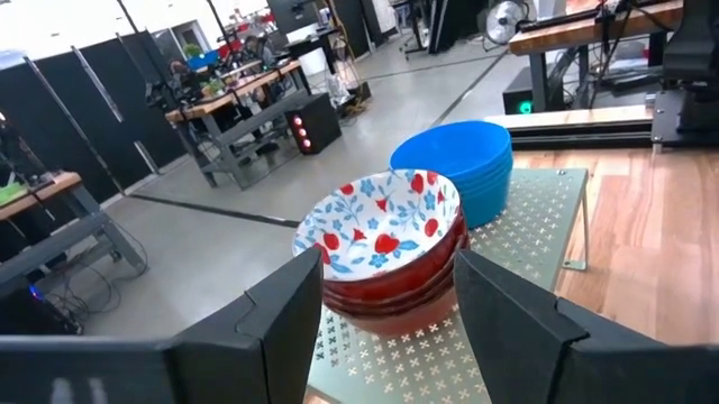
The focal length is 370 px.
the top blue bowl at pixel x=455, y=150 left/right from fingers - Right by 0.098 m.
the floral bowl at pixel x=375, y=225 fingertip range - 0.197 m.
